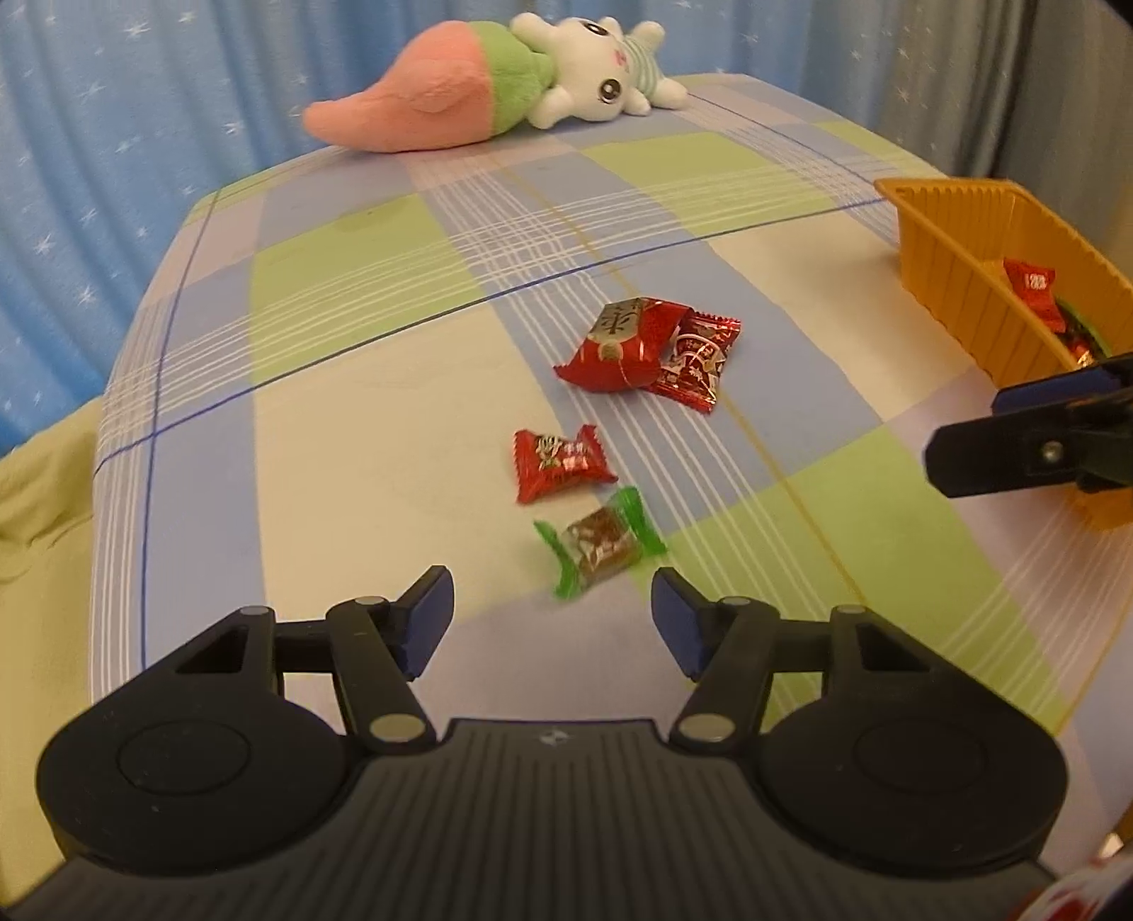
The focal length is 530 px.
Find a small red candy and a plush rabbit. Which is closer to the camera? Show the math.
Small red candy: pixel (560, 465), depth ~ 20.9 cm
Plush rabbit: pixel (496, 86), depth ~ 38.4 cm
Compare the depths: 20.9 < 38.4
Closer: small red candy
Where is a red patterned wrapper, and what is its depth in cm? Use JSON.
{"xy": [698, 362], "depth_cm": 23.8}
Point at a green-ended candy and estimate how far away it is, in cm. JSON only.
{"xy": [599, 546], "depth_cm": 18.5}
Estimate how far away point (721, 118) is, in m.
0.473
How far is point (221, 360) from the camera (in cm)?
29.1
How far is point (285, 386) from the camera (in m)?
0.269
